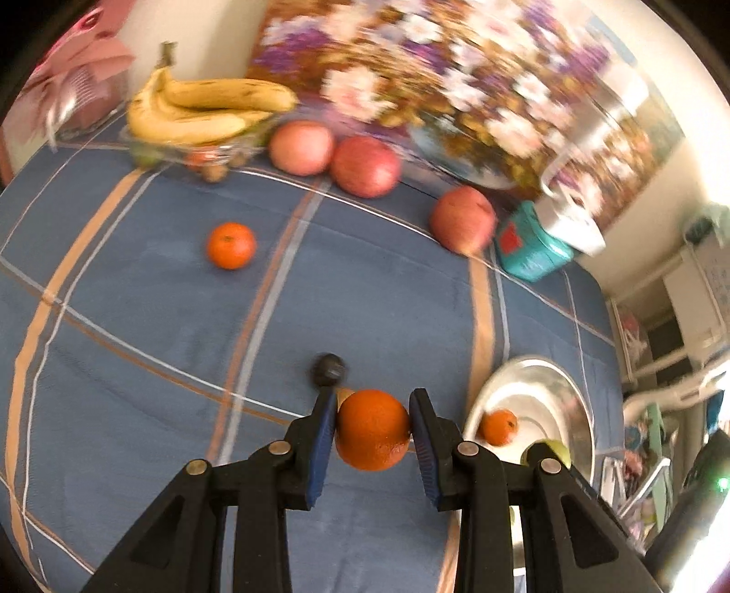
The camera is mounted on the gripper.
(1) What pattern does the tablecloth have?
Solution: It is blue with crossing white and orange-brown stripes.
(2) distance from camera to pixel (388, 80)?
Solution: About 23.0 centimeters
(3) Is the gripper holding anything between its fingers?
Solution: Yes, it is.
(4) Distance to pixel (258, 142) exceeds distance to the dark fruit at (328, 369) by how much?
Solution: About 5.0 centimeters
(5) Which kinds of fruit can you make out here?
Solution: Bananas, orange citrus fruits, reddish round fruits, a small dark fruit and green fruits
